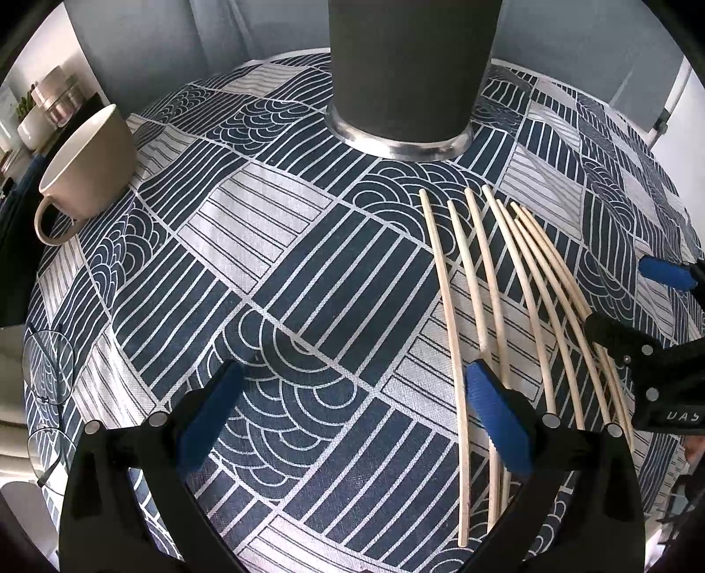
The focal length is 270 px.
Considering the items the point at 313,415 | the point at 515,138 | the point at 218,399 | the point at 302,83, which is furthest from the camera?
the point at 302,83

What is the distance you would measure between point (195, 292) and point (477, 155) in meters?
0.208

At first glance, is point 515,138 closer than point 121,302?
No

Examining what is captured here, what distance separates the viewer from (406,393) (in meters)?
0.110

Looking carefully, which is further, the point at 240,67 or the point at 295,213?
the point at 240,67

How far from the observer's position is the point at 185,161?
17.3cm

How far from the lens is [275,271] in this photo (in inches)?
5.27

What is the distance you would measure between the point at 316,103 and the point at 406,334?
20.3 cm

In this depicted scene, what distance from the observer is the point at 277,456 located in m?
0.099

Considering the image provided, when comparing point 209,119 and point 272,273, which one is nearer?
point 272,273

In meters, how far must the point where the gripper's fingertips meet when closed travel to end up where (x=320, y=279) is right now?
0.041

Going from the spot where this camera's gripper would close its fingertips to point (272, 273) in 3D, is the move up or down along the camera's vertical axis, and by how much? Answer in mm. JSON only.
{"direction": "up", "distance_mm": 42}

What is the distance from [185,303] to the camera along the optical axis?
0.127 m

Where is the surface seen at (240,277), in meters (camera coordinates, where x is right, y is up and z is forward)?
(-0.058, 0.005, 0.133)

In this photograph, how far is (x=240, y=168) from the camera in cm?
16.5

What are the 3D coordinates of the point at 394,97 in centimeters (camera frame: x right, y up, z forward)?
(2.5, 11.1, 12.9)

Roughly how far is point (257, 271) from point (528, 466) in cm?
14.0

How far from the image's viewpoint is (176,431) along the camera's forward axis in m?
0.061

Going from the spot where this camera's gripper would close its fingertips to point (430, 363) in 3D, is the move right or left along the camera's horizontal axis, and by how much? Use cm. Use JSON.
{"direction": "right", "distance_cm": 3.6}

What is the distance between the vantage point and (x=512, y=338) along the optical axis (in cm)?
11.8

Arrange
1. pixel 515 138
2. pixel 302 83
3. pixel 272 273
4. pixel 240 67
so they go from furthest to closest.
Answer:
pixel 240 67 > pixel 302 83 > pixel 515 138 > pixel 272 273

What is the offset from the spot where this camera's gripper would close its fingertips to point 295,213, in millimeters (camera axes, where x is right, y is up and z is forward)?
(-31, 77, 17)

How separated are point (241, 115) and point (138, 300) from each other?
178 mm

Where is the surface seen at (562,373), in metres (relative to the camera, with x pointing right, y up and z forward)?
(0.115, -0.047, 0.109)

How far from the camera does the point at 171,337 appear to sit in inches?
4.70

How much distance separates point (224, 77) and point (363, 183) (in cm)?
27.6

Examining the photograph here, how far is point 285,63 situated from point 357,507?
1.344 ft
